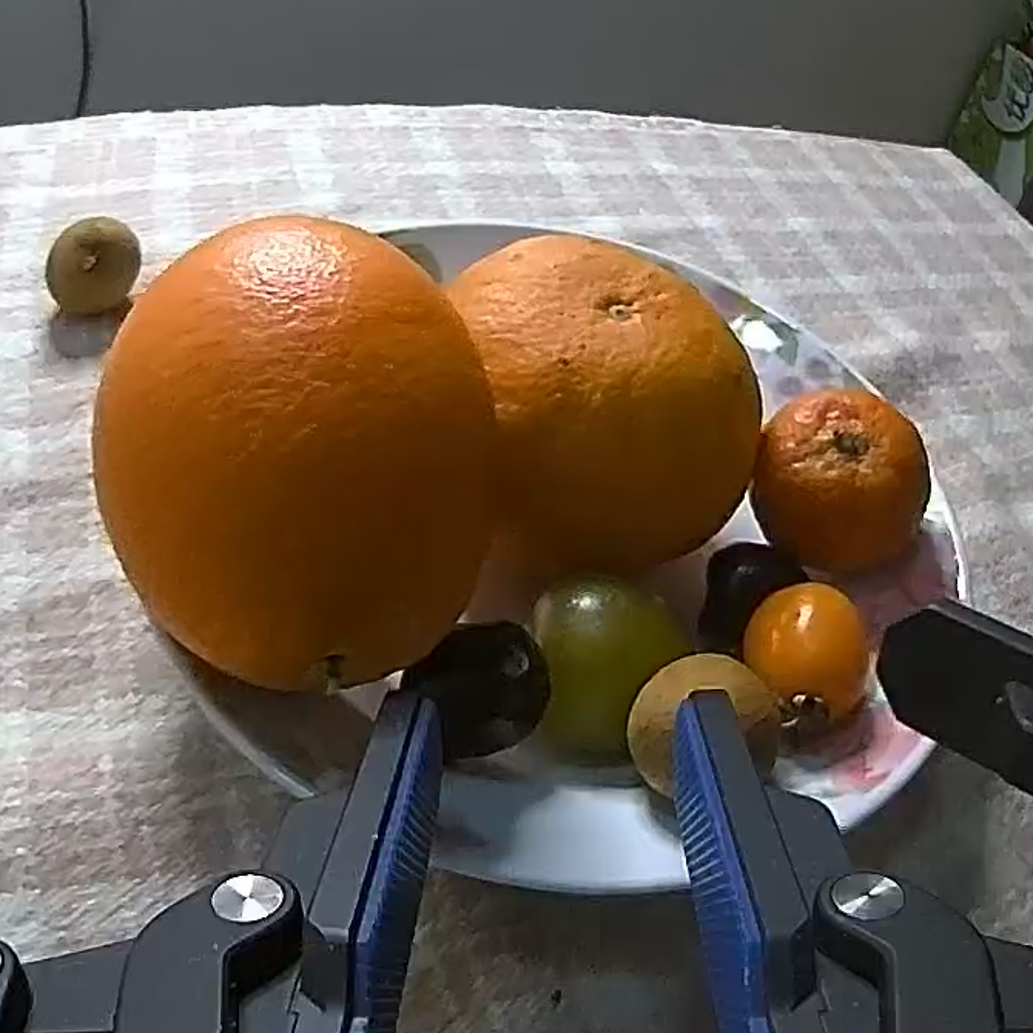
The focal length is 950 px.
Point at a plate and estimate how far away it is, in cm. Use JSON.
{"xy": [528, 816], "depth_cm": 14.5}
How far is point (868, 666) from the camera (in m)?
0.170
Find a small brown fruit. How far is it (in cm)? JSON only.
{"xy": [91, 273], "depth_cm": 22.7}
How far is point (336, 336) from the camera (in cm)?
12.3
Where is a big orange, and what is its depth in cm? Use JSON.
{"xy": [296, 434], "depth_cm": 11.7}
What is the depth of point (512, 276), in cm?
18.4
